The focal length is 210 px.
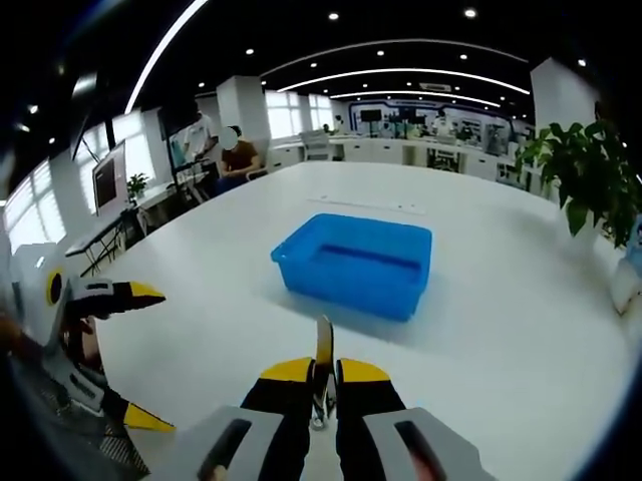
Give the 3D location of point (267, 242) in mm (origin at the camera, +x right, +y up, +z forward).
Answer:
(-101, 22, 371)

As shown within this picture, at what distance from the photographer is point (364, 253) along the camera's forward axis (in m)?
0.30

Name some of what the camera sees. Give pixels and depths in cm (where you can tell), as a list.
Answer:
- container (356, 261): 29.0 cm
- tweezers (323, 351)

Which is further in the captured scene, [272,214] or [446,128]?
[446,128]

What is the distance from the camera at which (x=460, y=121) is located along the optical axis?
349.4 centimetres

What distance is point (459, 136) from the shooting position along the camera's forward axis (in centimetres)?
350.6

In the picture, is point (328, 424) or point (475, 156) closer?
point (328, 424)

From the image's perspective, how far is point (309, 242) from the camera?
29.9 centimetres

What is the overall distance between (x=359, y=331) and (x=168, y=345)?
8.98 inches

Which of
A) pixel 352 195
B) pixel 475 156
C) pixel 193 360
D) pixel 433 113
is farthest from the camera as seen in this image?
pixel 433 113

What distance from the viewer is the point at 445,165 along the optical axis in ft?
12.04

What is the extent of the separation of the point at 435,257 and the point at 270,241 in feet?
0.92

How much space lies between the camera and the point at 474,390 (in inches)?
4.76

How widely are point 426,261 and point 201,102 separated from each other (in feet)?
17.08

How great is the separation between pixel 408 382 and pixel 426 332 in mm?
59

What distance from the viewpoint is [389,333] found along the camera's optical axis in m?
0.19

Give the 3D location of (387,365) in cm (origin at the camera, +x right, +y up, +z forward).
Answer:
(5.7, -9.9, 16.4)

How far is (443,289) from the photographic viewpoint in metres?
0.23
